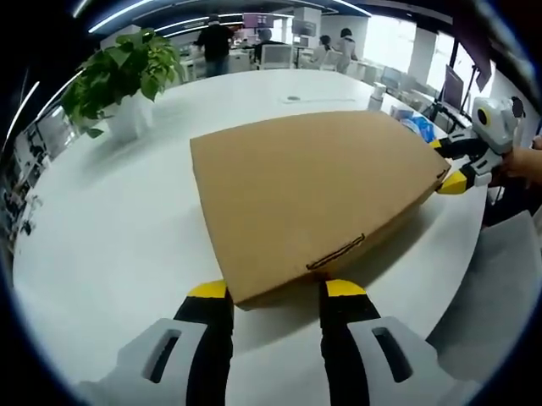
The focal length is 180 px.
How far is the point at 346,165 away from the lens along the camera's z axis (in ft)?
0.441

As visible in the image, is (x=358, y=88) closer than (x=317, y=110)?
No

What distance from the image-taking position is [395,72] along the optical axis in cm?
288.9

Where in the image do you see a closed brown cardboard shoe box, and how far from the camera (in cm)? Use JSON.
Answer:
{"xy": [313, 185], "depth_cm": 11.9}

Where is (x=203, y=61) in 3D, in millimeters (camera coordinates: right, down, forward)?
(-1103, -2090, 1882)

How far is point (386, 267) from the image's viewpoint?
170 mm

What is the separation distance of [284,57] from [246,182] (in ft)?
8.669

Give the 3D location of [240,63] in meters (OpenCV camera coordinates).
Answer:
(-0.597, -2.200, 2.169)

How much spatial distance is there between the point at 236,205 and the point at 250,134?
8.0 cm

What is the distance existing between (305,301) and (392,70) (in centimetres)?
531.9

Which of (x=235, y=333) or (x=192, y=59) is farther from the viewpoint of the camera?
(x=192, y=59)

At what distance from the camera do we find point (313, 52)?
223.1 cm

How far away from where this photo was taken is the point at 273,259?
0.088 metres

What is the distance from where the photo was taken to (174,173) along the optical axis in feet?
0.842

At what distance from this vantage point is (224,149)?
0.140 metres

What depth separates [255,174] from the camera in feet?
0.403

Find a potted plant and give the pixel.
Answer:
[118,79]

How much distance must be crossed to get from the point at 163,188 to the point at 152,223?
65mm

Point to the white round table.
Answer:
(111,211)

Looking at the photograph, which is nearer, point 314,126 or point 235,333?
point 235,333
